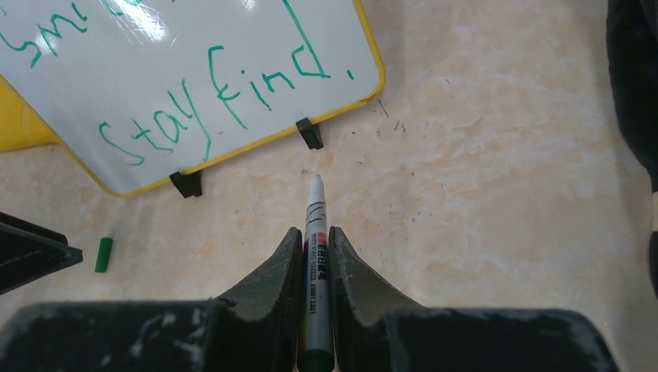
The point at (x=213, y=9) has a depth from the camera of 29.4 centimeters.
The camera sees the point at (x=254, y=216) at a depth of 36.9 centimeters.
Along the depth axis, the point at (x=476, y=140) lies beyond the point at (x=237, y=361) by 26.7 centimeters.
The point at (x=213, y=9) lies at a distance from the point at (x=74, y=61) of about 14.9 centimeters.
